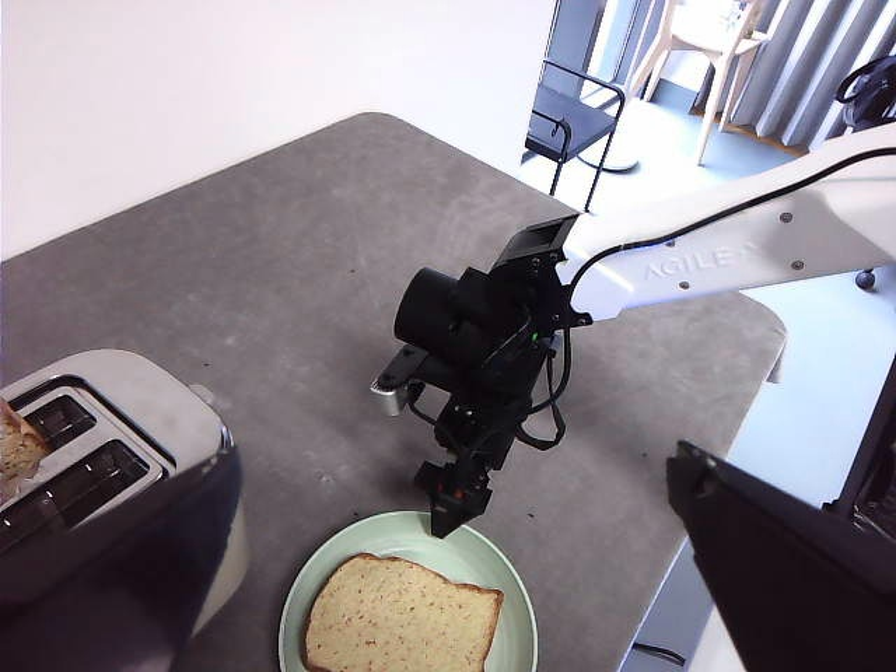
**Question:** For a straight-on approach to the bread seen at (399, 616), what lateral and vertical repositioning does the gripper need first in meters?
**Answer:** left by 0.049; down by 0.321

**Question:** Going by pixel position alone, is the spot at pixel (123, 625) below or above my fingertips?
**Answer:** below

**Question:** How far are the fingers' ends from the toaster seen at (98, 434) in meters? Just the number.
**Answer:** 0.367

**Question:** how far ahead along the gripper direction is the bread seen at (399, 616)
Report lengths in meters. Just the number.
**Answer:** 0.298

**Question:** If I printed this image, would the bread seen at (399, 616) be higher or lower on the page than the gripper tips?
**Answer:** lower

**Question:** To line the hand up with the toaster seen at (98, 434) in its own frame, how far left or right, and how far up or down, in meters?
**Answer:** left by 0.230; down by 0.130

